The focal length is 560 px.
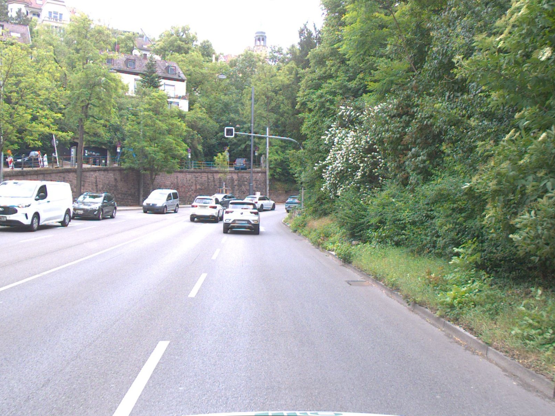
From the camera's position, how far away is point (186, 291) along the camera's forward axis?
390 inches

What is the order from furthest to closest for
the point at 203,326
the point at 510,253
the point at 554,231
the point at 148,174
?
the point at 148,174
the point at 510,253
the point at 203,326
the point at 554,231

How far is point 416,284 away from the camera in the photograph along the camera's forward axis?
9308 mm

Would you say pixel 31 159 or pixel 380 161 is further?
pixel 31 159

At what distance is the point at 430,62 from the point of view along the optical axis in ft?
37.0

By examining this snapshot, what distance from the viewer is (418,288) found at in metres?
8.99

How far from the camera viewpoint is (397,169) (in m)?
15.7

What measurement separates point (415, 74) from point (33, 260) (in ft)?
35.7

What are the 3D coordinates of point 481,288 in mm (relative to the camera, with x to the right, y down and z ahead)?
(2507, 939, 6926)

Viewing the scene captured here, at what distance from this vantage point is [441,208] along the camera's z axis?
11.0m

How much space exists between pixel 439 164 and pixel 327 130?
10.9 m

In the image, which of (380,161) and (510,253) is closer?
(510,253)

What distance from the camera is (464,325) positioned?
6.95m

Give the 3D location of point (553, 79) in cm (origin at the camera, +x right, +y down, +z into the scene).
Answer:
(289, -129, 590)

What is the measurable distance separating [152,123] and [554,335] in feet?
174

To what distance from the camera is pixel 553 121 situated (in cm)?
589

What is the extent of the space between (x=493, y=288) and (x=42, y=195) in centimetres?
2084

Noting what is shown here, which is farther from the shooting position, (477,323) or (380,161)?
(380,161)

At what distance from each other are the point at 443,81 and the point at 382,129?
265cm

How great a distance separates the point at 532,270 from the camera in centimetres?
813

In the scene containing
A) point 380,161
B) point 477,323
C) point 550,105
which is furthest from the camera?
point 380,161

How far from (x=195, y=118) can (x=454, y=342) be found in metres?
72.4

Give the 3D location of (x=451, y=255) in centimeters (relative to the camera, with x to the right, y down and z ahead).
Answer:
(311, 81, 1007)
